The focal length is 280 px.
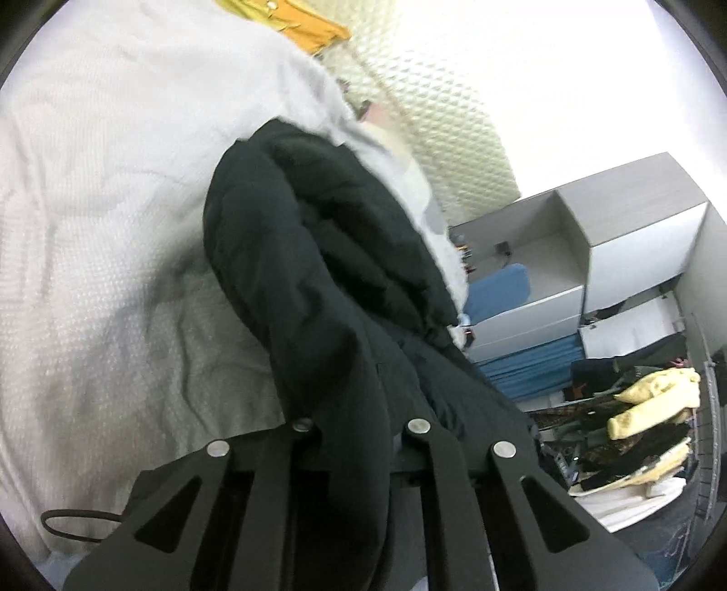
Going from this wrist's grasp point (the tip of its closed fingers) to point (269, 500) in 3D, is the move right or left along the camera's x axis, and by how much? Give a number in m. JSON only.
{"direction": "left", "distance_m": 0.020}

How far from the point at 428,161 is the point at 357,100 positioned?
0.43 metres

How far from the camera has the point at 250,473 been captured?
0.199 ft

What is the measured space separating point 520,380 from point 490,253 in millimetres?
1018

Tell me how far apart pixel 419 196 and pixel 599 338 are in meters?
1.79

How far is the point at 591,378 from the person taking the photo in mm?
1251

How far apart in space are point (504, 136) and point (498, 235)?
63.9cm

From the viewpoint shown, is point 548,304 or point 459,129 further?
point 548,304

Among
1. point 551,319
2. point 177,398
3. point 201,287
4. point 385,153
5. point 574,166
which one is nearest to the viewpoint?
point 177,398

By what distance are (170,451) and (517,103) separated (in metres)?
1.55

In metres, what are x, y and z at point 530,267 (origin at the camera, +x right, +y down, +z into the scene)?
(1.040, -0.194, 1.486)

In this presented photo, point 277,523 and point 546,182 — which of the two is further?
point 546,182

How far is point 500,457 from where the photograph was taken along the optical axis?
0.06 m

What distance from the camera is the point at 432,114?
37.89 inches

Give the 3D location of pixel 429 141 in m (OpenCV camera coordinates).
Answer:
(0.303, -0.695, 1.068)

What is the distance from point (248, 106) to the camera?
0.36m

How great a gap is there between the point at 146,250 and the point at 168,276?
0.04 metres

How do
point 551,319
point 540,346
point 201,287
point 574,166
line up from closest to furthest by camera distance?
1. point 201,287
2. point 574,166
3. point 551,319
4. point 540,346

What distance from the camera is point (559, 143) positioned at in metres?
1.03

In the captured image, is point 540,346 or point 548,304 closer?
point 548,304

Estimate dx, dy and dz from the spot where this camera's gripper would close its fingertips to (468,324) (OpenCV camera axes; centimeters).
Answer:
(58.7, 10.5, 131.0)

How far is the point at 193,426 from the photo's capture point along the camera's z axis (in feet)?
0.60

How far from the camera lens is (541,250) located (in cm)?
147.8

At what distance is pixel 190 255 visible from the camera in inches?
9.55

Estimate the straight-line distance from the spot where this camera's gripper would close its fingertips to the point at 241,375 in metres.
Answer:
0.14

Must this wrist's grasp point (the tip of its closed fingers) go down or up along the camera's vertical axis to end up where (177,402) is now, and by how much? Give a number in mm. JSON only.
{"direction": "down", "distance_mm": 50}

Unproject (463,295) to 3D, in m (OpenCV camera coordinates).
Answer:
(0.467, -0.016, 1.213)
